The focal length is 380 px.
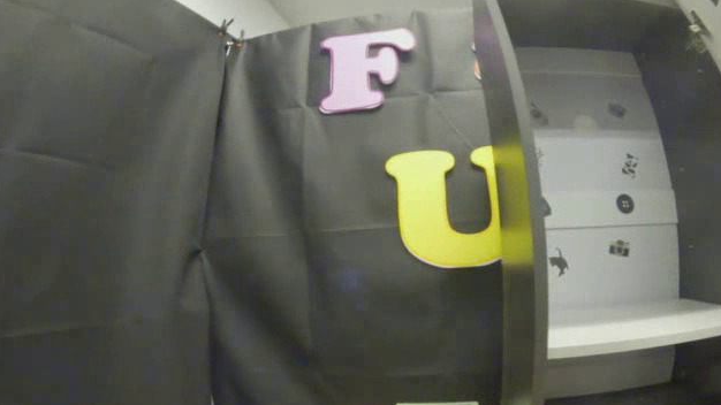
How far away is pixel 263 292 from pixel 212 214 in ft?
1.013

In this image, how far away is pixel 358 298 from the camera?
2.948 ft

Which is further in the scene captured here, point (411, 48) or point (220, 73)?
point (220, 73)

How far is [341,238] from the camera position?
946 millimetres

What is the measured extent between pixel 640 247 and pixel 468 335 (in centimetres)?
46.3

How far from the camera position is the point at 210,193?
1.060m

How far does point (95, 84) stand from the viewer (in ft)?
2.299

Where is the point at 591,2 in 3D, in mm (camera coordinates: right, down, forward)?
(414, -449, 491)

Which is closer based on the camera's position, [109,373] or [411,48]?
[109,373]

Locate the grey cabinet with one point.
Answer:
(521, 211)

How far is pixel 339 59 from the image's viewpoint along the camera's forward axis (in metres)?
1.121

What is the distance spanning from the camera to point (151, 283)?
2.621 ft

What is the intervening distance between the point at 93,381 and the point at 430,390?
811mm

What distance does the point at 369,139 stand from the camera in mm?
1005

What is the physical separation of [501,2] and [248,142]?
0.822 meters

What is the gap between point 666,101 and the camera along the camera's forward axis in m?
0.554

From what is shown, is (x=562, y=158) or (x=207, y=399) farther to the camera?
(x=207, y=399)

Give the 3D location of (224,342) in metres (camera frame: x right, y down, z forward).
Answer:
(-0.401, 0.444, 0.936)
